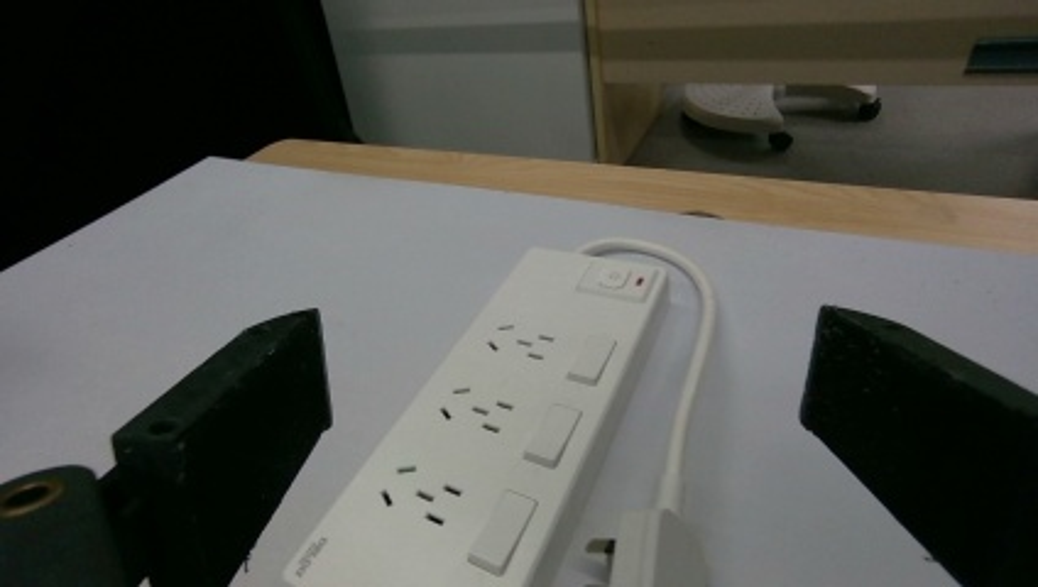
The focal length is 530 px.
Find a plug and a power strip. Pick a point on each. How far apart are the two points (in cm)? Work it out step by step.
Plug: pixel (654, 553), depth ≈ 16.5 cm
Power strip: pixel (456, 509), depth ≈ 20.0 cm
Gap across the image ≈ 6.6 cm
Depth gap = 20.0 − 16.5 = 3.5 cm
Straight-line distance = √(gap across the image² + depth gap²) = √(6.6² + 3.5²) = 7.5 cm
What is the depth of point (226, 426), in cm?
6.7
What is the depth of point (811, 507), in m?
0.203
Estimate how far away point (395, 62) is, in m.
1.552
